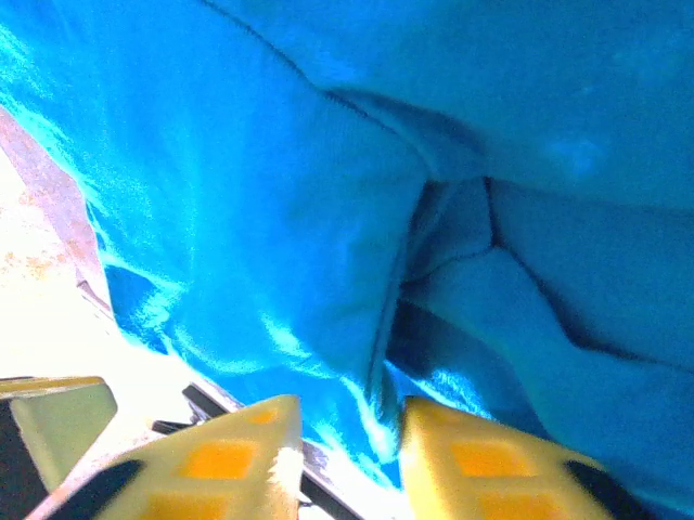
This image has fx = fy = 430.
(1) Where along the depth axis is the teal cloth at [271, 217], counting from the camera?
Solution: 9.1cm.
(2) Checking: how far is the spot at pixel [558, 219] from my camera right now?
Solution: 6.5cm.
